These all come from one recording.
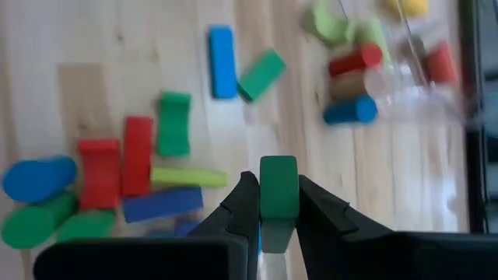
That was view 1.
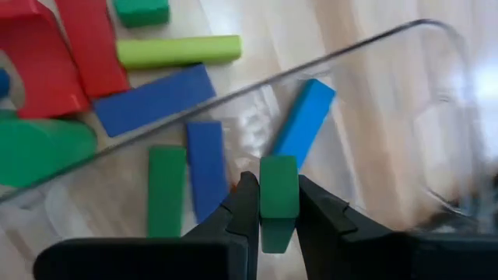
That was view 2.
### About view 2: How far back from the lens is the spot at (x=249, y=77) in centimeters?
19.5 centimetres.

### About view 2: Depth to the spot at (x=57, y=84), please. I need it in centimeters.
13.8 centimetres.

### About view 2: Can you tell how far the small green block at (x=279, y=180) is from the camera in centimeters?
9.0 centimetres.

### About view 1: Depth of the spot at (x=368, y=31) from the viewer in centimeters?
32.2 centimetres.

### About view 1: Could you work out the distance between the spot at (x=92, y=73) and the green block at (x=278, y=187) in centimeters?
23.3 centimetres.

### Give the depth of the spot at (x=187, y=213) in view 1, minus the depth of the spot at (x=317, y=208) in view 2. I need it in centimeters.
18.7 centimetres.

